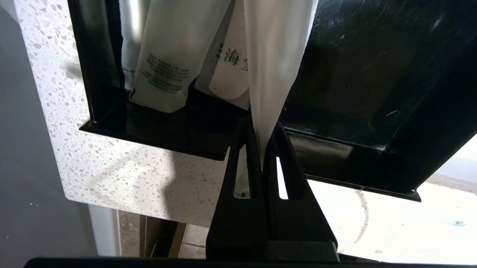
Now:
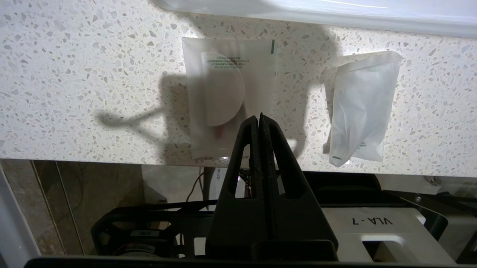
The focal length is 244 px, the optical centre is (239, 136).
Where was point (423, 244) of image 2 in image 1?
out of view
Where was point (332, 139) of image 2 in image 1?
out of view
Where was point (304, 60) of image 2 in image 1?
out of view
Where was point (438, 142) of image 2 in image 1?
out of view
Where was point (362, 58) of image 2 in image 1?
out of view
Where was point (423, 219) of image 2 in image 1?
out of view
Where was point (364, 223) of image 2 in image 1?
out of view
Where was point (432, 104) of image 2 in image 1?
out of view
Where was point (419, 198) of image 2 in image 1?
out of view
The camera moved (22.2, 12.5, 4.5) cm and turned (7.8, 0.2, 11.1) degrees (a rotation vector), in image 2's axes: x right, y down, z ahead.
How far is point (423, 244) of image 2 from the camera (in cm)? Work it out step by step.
In image 1: out of view, so can't triangulate
Depth ≈ 32.2 cm
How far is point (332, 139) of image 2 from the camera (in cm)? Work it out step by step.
In image 1: out of view, so can't triangulate
Depth ≈ 20.8 cm
